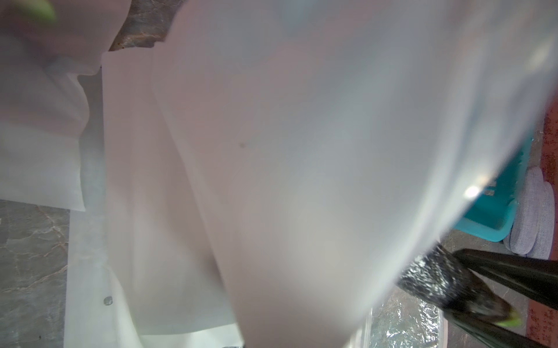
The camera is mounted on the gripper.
The distance between the lens and pixel column 445, row 293 is 112 millimetres.
Looking at pixel column 266, row 309 and pixel column 47, row 146, what sits nearer the lens is pixel column 266, row 309.
Between pixel column 479, row 199 and pixel column 47, row 146, the distance is 446 millimetres.
Pixel column 479, row 199 is at a depth of 239 millimetres.
Comparing how far pixel column 67, row 157 and pixel column 282, row 298 are from the camera, the farther is pixel column 67, row 157.
From the viewpoint of this photo, pixel column 282, row 309 is 128 millimetres away.
The 3D distance between pixel column 266, row 309 and pixel column 282, row 298 comes to 68 millimetres.
